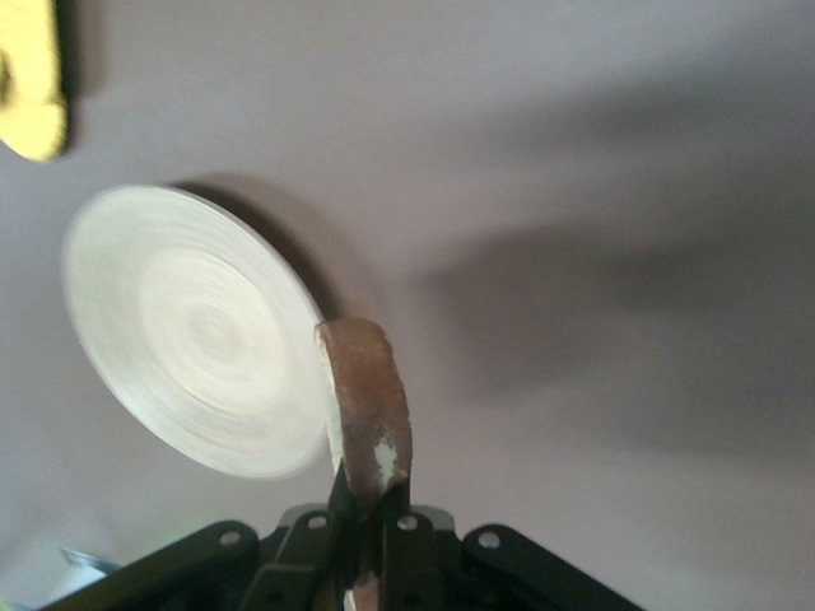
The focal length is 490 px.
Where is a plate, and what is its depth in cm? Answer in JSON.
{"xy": [194, 318], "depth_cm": 48.6}
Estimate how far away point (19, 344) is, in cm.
65.3
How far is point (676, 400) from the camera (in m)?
0.340
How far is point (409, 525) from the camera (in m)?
0.117
